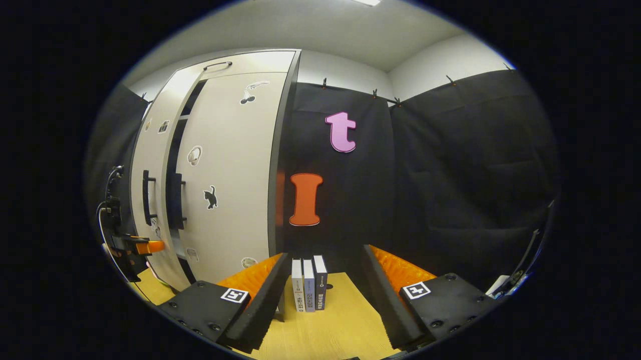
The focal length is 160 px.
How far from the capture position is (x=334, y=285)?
2.231 ft

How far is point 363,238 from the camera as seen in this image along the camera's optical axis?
2.830ft

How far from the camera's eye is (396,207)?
89.6 centimetres

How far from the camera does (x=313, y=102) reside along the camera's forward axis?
0.89 m

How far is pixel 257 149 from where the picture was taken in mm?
324

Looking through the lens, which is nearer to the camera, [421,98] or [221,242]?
[221,242]

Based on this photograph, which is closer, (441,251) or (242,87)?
(242,87)

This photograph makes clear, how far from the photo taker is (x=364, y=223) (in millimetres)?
870

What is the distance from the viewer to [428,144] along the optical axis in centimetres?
72.3

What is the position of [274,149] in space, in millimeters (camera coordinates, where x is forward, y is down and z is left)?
(332, -86, 103)

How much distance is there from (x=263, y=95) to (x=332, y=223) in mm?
755

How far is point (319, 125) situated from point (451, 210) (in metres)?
0.90

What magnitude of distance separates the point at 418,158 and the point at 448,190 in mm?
283

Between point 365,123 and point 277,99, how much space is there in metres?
0.75

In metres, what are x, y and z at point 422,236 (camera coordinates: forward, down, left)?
(0.693, 0.322, -0.549)

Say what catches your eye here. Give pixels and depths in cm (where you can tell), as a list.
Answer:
- cabinet (220,165): 30.7 cm
- desk (325,330)

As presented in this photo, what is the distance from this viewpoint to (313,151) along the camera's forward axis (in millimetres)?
865

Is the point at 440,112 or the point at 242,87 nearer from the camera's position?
the point at 242,87
